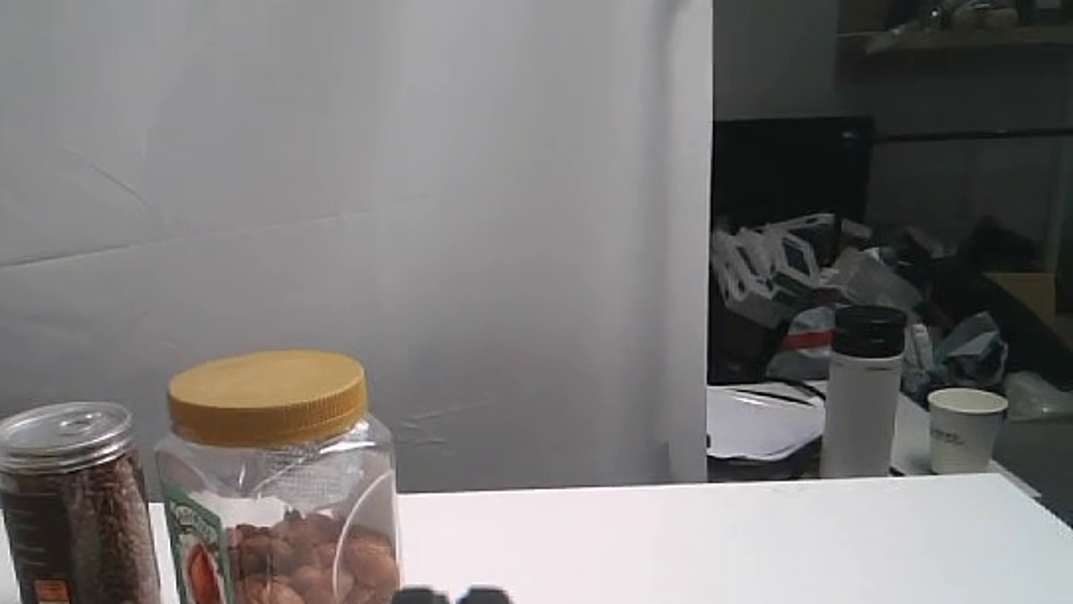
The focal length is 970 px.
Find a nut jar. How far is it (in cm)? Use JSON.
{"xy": [274, 456], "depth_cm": 44.2}
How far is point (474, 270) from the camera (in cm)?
91.7
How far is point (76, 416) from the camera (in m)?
0.553
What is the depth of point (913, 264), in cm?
337.0
